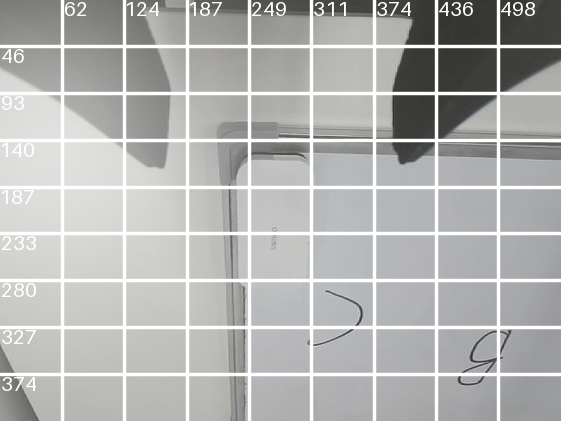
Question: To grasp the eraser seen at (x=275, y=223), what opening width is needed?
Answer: 0.062 meters.

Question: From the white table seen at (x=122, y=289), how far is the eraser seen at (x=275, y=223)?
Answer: 0.179 meters.

